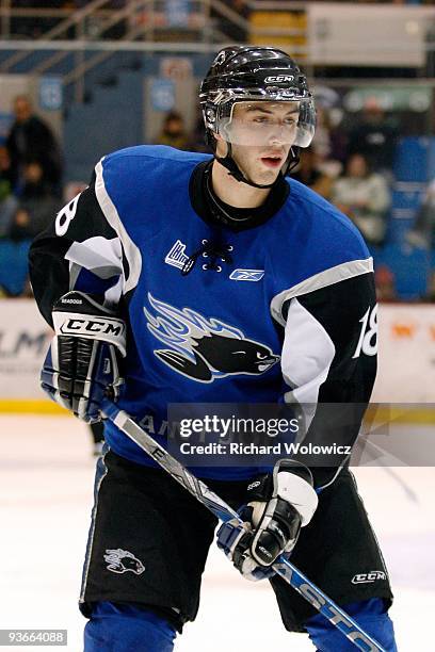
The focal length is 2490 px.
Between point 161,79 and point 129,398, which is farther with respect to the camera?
point 161,79

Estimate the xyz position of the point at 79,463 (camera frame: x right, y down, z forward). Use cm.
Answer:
(-54, 54, 980)

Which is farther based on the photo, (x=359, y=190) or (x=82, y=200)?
(x=359, y=190)

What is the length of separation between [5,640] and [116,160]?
1.38 m

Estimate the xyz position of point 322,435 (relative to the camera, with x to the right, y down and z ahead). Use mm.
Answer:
(177, 185, 4215)

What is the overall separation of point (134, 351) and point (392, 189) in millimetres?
8171

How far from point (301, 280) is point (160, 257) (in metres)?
0.28

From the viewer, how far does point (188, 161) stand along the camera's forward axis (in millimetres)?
4562

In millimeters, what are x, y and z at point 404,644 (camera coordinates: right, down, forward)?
(426, 724, 5676)

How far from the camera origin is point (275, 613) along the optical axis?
20.4 ft

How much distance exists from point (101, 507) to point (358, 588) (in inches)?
18.7

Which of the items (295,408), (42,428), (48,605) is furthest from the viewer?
(42,428)

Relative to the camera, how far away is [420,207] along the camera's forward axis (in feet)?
40.9

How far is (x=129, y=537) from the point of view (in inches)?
163

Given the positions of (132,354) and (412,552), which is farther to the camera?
(412,552)

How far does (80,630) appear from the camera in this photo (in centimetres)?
573

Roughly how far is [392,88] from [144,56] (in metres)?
1.45

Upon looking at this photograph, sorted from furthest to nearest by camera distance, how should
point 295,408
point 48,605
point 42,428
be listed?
point 42,428
point 48,605
point 295,408

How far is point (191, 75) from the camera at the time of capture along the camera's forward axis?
1302 centimetres

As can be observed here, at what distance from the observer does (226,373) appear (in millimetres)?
4375

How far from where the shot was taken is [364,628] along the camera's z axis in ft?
13.5

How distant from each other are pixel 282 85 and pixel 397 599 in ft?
7.81

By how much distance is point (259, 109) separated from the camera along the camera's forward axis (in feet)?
14.2
